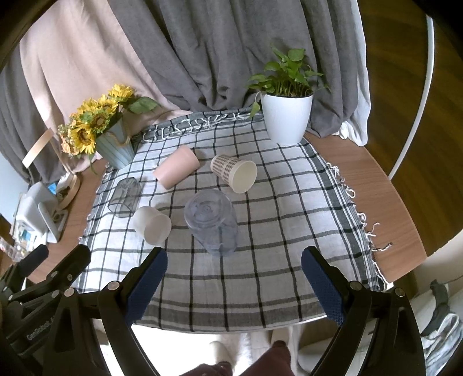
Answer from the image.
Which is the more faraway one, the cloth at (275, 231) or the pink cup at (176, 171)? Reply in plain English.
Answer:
In terms of distance to the camera, between the cloth at (275, 231) and the pink cup at (176, 171) the larger belongs to the pink cup.
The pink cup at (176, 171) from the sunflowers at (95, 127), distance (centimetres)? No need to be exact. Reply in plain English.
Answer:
The Euclidean distance from the pink cup at (176, 171) to the sunflowers at (95, 127) measures 27 centimetres.
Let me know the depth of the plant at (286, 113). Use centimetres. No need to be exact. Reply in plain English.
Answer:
In camera coordinates, the plant at (286, 113) has a depth of 39 centimetres.
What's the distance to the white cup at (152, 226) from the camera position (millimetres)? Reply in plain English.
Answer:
The z-distance from the camera to the white cup at (152, 226) is 313 millimetres.
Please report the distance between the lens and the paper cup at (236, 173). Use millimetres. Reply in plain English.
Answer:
The camera sees the paper cup at (236, 173) at a depth of 355 millimetres.
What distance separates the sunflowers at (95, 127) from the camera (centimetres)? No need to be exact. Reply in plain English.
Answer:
The sunflowers at (95, 127) sits 34 centimetres from the camera.
